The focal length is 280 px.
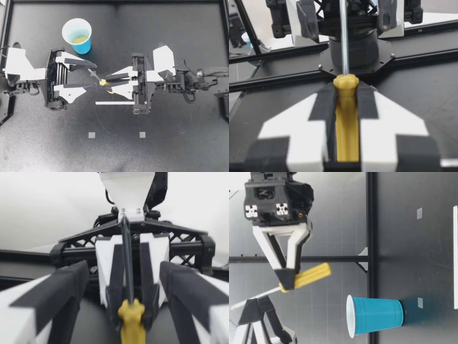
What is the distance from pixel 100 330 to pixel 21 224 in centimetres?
47.6

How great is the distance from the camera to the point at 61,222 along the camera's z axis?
883mm

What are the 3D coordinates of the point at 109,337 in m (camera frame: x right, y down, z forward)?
(-0.008, 0.147, 0.524)

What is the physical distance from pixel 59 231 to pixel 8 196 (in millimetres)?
178

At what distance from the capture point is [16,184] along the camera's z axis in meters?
0.821

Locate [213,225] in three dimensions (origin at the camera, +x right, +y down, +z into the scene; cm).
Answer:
(28.8, -9.6, 81.5)

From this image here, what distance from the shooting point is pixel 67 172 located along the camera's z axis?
829 mm

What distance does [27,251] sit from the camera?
857mm

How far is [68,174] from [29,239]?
234 millimetres

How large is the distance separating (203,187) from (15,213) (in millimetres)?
551

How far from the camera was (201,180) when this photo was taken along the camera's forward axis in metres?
0.782

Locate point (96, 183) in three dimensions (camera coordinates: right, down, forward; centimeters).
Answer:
(-5.4, -22.4, 85.2)

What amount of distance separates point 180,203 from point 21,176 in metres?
0.463

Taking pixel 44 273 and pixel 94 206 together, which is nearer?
pixel 44 273

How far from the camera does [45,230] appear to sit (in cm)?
88.5

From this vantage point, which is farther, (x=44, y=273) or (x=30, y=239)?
(x=30, y=239)

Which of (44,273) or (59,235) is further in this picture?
(59,235)

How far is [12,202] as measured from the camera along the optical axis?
83.7 cm

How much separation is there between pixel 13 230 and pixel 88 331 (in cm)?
47.3

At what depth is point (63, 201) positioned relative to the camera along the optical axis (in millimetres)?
858

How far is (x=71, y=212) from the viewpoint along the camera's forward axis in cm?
87.5
